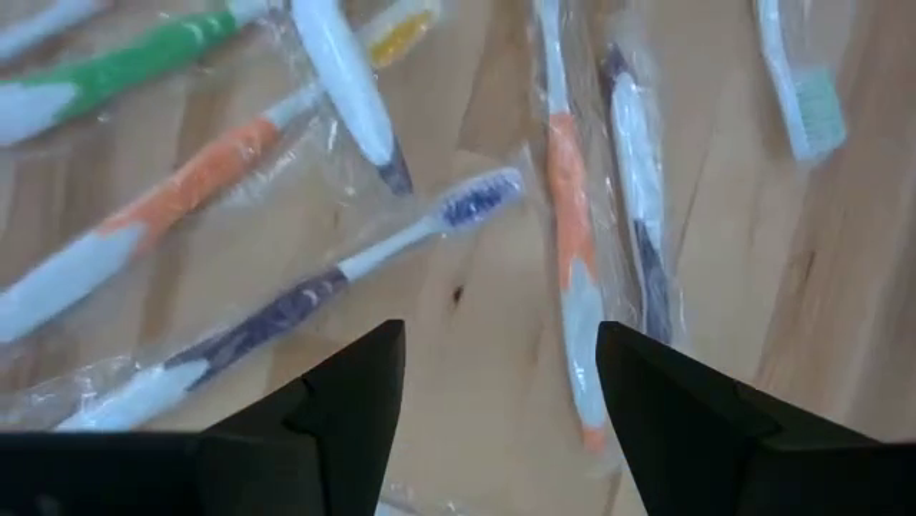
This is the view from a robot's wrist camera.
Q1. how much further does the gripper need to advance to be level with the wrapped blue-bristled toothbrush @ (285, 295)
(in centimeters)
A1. Around 4.4 cm to go.

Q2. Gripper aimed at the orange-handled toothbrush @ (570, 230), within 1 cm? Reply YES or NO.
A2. NO

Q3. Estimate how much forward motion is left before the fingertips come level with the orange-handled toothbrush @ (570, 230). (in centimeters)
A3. Around 6.3 cm forward.

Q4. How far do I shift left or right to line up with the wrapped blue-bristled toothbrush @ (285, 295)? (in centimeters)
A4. For the wrapped blue-bristled toothbrush @ (285, 295): 6.8 cm left.

